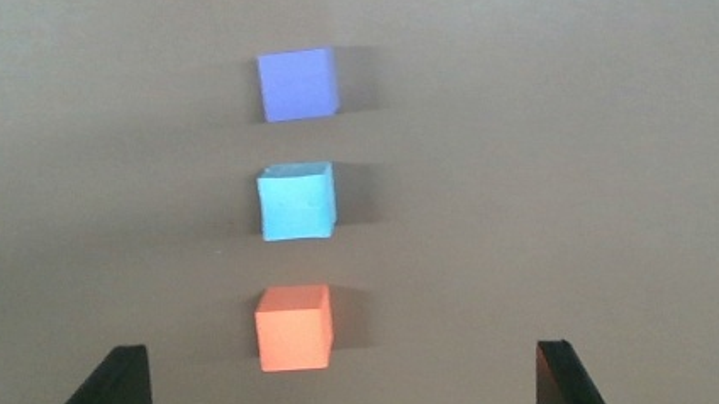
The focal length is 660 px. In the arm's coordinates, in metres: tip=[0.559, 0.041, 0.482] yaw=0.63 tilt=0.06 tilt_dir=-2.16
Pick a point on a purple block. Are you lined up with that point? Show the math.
Purple block: at (299, 78)
Where the gripper would land: (399, 107)
Gap right in the image ≈ -0.088 m
Gap up in the image ≈ 0.034 m
Image right, in the arm's axes = (cos(yaw), sin(yaw)) = (cos(0.63), sin(0.63)) = (0.808, 0.589)
Image up, in the arm's axes = (-sin(yaw), cos(yaw)) = (-0.589, 0.808)
Move = gap right × image right + gap up × image up = -0.088 × (0.808, 0.589) + 0.034 × (-0.589, 0.808) = (-0.091, -0.024) m
New position = tip + move = (0.559, 0.041) + (-0.091, -0.024) = (0.468, 0.017) m
Length of the move = √((-0.091)² + (-0.024)²) = 0.094 m
Lined up (within 0.02 m)? 0.094 ≥ 0.02, so no
